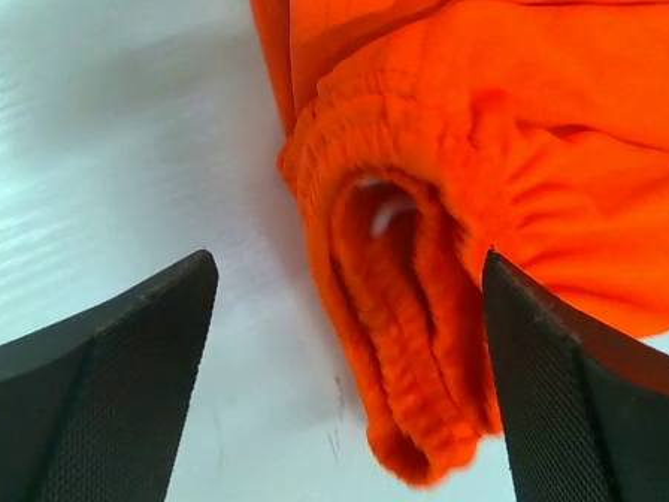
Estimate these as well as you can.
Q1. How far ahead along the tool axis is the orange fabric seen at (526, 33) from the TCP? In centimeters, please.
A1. Roughly 9.2 centimeters

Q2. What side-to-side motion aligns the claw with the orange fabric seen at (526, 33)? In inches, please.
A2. Right 2.4 inches

